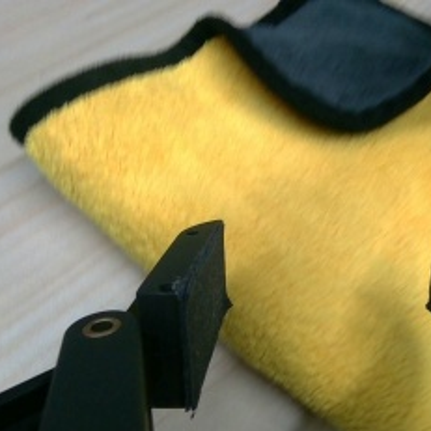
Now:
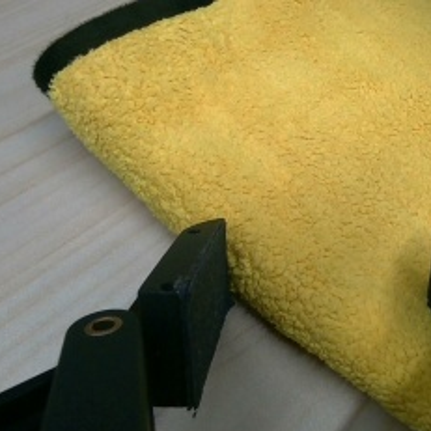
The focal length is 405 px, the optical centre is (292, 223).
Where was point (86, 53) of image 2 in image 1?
[60, 106]
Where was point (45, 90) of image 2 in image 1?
[22, 142]
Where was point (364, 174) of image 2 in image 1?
[322, 216]
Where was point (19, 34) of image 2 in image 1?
out of view
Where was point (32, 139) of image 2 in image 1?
[8, 181]
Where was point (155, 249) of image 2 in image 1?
[130, 290]
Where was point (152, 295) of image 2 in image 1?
on the gripper
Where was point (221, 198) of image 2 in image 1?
hidden
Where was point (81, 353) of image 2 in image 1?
on the gripper
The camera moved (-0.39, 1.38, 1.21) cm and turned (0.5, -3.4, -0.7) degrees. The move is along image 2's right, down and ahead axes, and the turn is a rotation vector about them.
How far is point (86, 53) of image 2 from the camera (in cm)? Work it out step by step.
Same point in image 1: (60, 106)
Lens distortion: small
Corrected for the turn = (60, 106) rotated by (-0.5, 3.4, 0.7) degrees = (93, 111)
Shift in y = 111 - 53 = 58 px
Pixels from centre = 111 - 223 = -112 px
Depth = (focal length * move down - pixels from centre * move ahead) / shift = (405 * 1.38 - (-112) * 1.21) / 58 = (558.9 - (-135.52)) / 58 = 694.42 / 58 = 12.0 cm
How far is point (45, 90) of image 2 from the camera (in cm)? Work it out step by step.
Same point in image 1: (22, 142)
Lens distortion: small
Corrected for the turn = (22, 142) rotated by (-0.5, 3.4, 0.7) degrees = (57, 146)
Shift in y = 146 - 90 = 56 px
Pixels from centre = 146 - 223 = -77 px
Depth = (focal length * move down - pixels from centre * move ahead) / shift = (405 * 1.38 - (-77) * 1.21) / 56 = (558.9 - (-93.17)) / 56 = 652.07 / 56 = 11.6 cm
